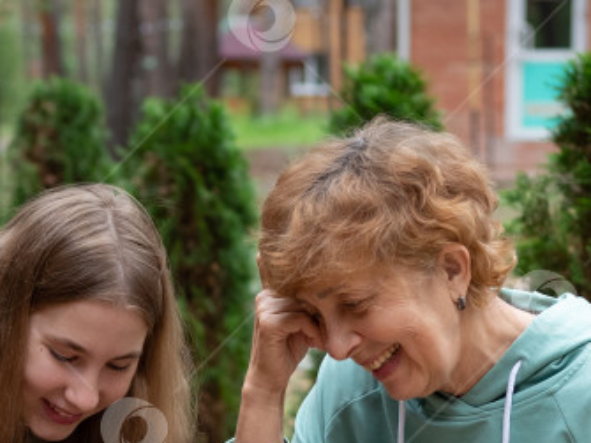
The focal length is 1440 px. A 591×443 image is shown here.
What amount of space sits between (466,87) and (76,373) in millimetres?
13798

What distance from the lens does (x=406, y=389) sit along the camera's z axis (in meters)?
2.11

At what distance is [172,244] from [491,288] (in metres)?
3.22

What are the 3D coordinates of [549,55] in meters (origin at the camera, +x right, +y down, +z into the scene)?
(2.73, -1.77, 15.77)

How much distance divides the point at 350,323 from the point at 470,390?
0.25 metres

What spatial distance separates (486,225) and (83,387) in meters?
0.66

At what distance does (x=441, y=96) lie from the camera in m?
15.8

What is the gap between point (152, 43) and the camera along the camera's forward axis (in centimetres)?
2655

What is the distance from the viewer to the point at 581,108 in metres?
3.45

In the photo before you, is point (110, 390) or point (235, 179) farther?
point (235, 179)

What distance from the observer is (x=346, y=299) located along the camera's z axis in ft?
6.70

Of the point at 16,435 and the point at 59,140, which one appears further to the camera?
the point at 59,140

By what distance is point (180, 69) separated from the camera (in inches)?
820

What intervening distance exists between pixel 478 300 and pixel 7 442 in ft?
2.50

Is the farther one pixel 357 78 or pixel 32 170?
pixel 32 170

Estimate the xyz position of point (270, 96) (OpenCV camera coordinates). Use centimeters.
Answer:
(-60, -299, 3470)

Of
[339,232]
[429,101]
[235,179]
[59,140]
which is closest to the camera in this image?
[339,232]

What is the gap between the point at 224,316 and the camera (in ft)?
17.3

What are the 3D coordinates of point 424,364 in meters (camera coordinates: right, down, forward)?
(0.19, 0.21, 2.07)

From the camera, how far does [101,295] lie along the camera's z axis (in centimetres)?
220

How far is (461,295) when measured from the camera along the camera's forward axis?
83.7 inches

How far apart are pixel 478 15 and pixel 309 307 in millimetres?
13765

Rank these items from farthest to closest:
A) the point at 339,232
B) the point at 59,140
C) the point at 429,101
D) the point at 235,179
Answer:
1. the point at 59,140
2. the point at 235,179
3. the point at 429,101
4. the point at 339,232
